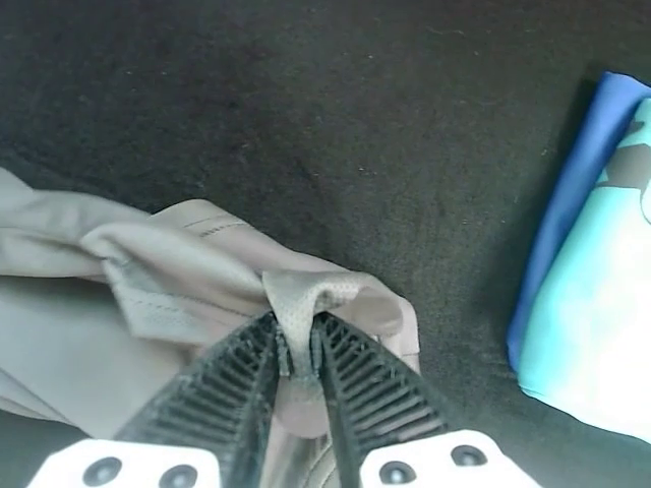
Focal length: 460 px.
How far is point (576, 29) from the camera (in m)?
0.232
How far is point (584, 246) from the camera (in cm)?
20.4
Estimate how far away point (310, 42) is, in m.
0.228
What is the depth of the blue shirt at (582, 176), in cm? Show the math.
Real span ≈ 14.0 cm
Edges: (506, 334), (631, 76)
Span in the image = √((631 - 506)² + (334 - 76)²) = 287 px
Distance from the camera = focal length × real span / span in the image = 460 × 14.0 / 287 = 22.4 cm
